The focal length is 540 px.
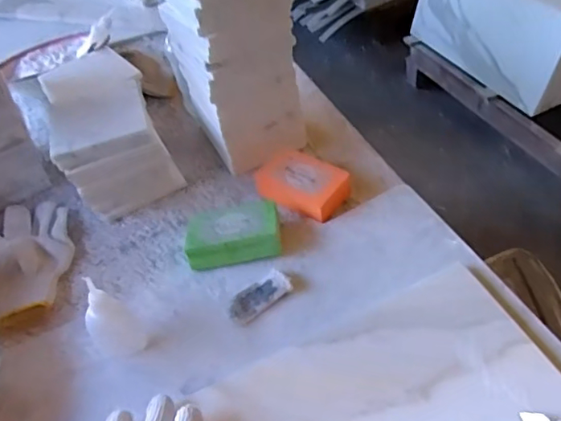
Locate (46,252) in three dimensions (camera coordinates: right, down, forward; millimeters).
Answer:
(-250, 45, 589)

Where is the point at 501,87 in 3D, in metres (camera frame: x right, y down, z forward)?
(0.713, -0.396, 1.694)

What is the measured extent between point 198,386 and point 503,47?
1.569 m

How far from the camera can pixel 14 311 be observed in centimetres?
55.4

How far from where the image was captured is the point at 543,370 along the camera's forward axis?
16.89 inches

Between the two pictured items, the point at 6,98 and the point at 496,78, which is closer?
the point at 6,98

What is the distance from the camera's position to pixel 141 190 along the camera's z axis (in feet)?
2.033

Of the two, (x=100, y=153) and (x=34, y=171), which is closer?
(x=100, y=153)

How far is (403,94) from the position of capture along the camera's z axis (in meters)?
2.114

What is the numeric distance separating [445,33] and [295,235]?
1.532 m

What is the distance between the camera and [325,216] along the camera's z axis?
1.911 ft

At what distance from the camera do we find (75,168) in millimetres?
571

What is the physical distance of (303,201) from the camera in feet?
1.910

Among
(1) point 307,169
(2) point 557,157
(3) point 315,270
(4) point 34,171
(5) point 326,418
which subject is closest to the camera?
(5) point 326,418

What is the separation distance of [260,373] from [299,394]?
0.128 ft

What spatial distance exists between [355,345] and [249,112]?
28.4 cm

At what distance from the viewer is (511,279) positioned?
0.774 meters

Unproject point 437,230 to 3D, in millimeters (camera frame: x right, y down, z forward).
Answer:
(163, 20, 554)

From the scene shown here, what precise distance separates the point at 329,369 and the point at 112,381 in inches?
7.49

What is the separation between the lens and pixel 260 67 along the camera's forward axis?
57.0 centimetres

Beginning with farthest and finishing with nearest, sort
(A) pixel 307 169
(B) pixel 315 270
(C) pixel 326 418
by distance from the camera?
(A) pixel 307 169 → (B) pixel 315 270 → (C) pixel 326 418

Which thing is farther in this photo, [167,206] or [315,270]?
[167,206]

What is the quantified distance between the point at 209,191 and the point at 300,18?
1.721m
